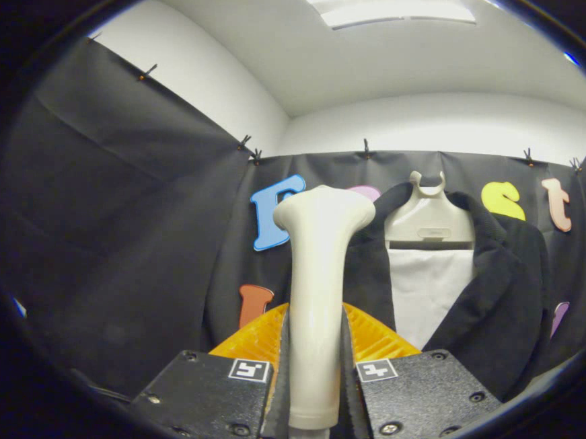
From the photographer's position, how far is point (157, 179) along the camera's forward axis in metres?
0.68

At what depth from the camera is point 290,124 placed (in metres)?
2.06

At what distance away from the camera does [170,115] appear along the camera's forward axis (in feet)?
2.34

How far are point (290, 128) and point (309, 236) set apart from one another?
2137 mm

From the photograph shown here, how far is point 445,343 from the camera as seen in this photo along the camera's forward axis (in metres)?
0.15

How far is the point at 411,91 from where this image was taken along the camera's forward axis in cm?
136.9

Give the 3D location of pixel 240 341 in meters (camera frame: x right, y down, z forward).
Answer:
(-0.029, 0.070, 0.090)

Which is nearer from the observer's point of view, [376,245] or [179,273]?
[376,245]

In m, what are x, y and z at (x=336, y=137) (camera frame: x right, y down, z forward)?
(0.325, -0.734, 1.551)

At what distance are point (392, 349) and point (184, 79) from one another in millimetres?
1851

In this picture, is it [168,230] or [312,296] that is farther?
[168,230]

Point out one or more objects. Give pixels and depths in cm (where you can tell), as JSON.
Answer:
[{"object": "garment steamer", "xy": [316, 288], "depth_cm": 12.2}, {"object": "pale hanger", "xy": [428, 218]}, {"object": "black jacket", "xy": [504, 295]}, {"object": "white panel", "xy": [427, 292], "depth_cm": 20.5}]

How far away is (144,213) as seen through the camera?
631mm

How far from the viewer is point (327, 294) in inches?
4.73

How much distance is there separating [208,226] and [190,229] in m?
0.09

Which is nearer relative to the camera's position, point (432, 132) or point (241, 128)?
point (432, 132)

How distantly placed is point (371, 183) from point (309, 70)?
1555 millimetres

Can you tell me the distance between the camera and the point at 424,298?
202 mm
